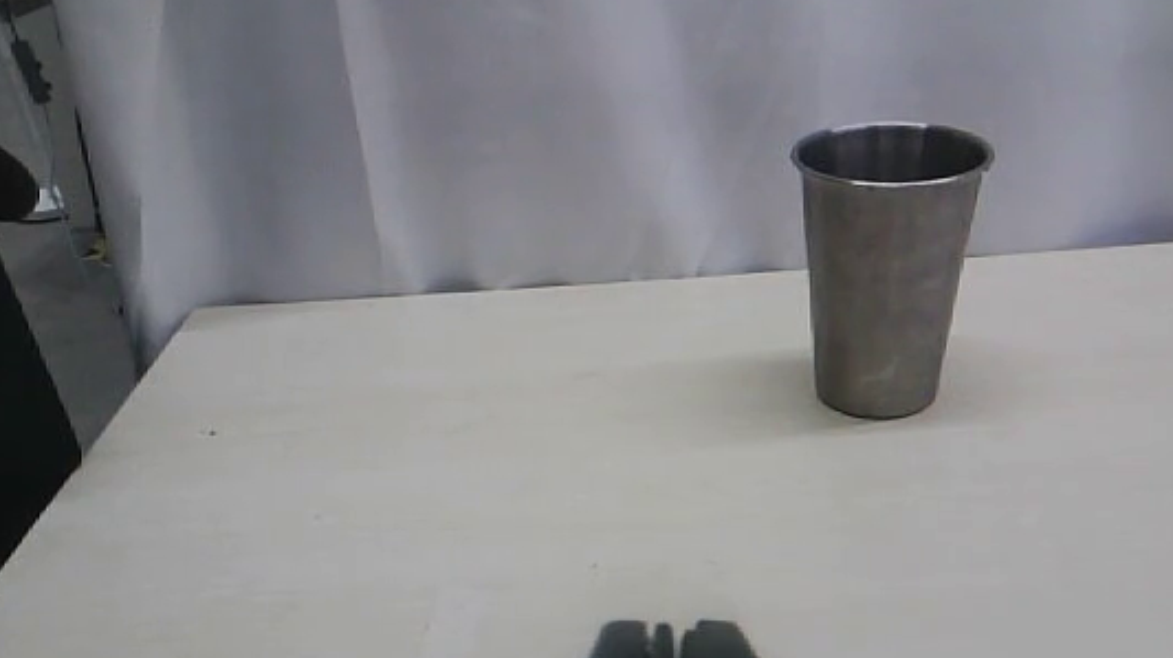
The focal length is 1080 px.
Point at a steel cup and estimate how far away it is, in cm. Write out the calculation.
Position in the image: (888, 267)
Edge pixels: (892, 124), (892, 419)
Apparent size = 419 - 124 = 295 px
Real size: about 14.1 cm
Distance = focal length * real size / apparent size = 1080 * 14.1 / 295 = 51.6 cm
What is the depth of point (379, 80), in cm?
61.0
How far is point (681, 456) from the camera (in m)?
0.506
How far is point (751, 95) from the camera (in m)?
0.630
